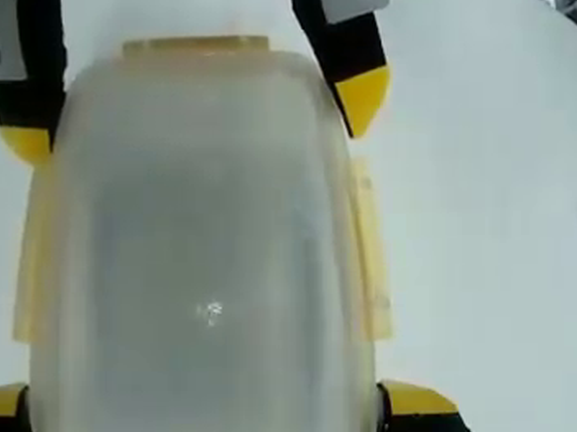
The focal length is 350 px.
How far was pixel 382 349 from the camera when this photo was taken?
0.170m

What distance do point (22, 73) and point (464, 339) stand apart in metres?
0.246

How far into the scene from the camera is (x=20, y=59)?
7.3 cm

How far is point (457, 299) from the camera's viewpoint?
0.625 feet

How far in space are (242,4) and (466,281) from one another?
25.9 centimetres

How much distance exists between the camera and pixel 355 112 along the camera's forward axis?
4.73 inches

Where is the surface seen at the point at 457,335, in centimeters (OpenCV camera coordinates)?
(10.5, 6.8, 18.3)

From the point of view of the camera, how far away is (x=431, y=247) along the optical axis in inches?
7.81

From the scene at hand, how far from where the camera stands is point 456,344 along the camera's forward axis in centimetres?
18.1

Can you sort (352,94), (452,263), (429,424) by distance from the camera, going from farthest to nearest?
1. (452,263)
2. (352,94)
3. (429,424)

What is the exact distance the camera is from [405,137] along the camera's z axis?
0.224 meters

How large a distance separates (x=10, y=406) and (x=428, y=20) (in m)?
0.409

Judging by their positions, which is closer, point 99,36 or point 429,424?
point 429,424

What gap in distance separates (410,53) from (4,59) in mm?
285

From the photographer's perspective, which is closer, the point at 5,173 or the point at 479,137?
the point at 5,173

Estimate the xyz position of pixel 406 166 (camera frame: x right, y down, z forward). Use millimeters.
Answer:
(77, -31, 215)

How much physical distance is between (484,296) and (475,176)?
84 mm

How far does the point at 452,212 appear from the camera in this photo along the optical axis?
211 millimetres

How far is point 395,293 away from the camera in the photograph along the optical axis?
183 millimetres

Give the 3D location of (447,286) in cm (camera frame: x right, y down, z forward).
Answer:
(9.8, 4.0, 19.2)

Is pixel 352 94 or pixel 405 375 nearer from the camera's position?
pixel 352 94

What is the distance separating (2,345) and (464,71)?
1.313ft

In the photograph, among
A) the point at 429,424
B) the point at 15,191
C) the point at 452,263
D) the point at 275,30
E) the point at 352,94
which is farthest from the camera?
the point at 275,30
